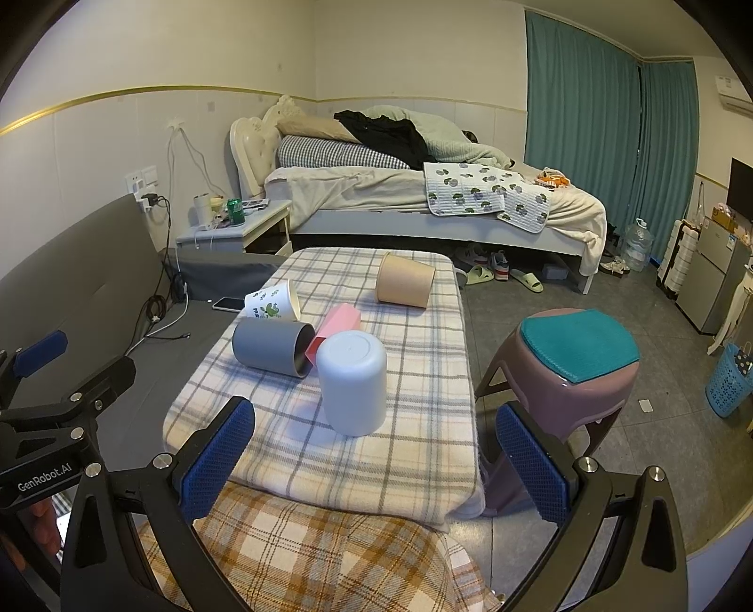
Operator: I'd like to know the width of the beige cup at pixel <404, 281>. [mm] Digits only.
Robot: 88
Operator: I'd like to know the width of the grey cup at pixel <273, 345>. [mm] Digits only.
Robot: 69
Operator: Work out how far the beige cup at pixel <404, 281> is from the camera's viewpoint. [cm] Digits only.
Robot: 46.6
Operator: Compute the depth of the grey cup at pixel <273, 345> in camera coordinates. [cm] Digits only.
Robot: 34.4
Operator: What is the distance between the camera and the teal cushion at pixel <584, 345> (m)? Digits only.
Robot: 0.473
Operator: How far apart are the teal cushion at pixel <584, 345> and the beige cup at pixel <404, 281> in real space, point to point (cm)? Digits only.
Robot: 39.0
